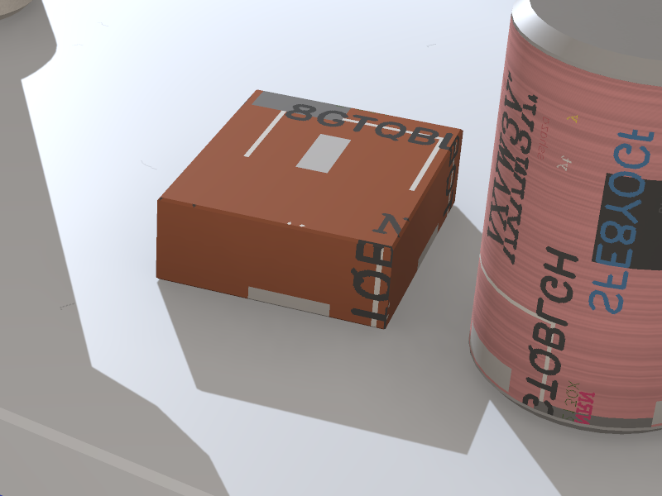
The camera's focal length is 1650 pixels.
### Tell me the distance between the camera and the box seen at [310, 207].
0.491 m.

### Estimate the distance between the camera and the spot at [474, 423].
That's 0.450 m.

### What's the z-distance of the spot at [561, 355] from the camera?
The spot at [561, 355] sits about 0.437 m away.

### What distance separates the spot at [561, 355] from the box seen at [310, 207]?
The distance is about 0.095 m.

